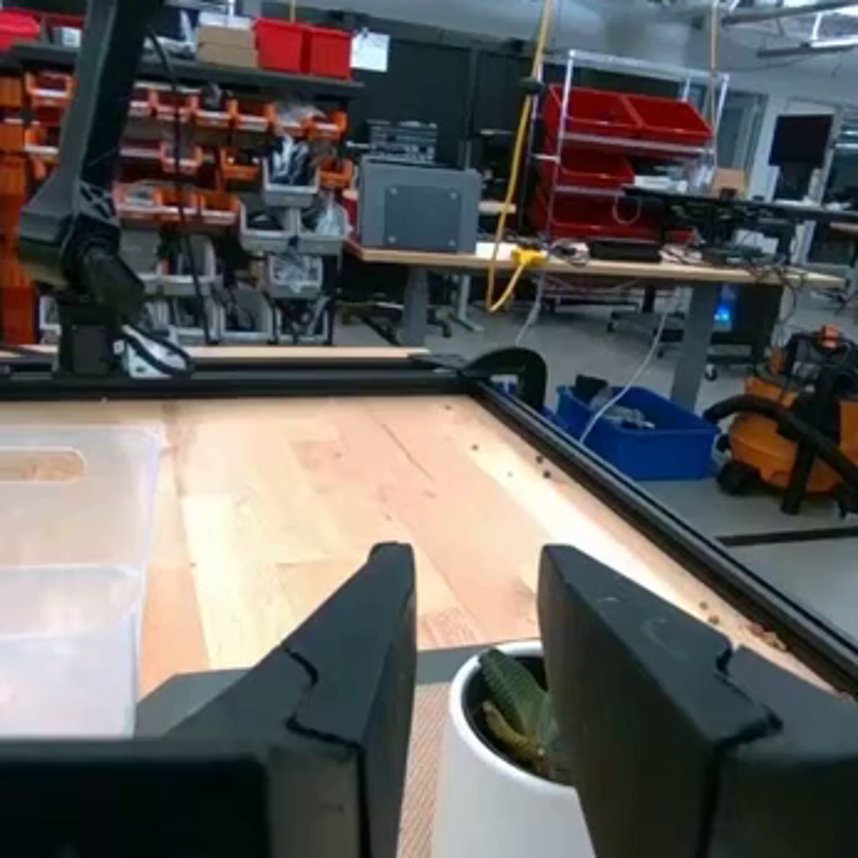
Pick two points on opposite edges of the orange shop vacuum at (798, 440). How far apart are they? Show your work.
True size: about 54.1 cm
Edges: (788, 340), (805, 498)
Apparent size = sqrt((805 - 788)^2 + (498 - 340)^2) = 159 px
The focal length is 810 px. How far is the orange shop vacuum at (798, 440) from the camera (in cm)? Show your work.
Depth = focal length * true size / apparent size = 810 * 54.1 / 159 = 275.6 cm
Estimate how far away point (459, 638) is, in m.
0.419
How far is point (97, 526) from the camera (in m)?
0.447
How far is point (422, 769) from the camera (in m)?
0.330
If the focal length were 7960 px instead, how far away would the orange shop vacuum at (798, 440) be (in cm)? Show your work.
Depth = focal length * true size / apparent size = 7960 * 54.1 / 159 = 2708.4 cm
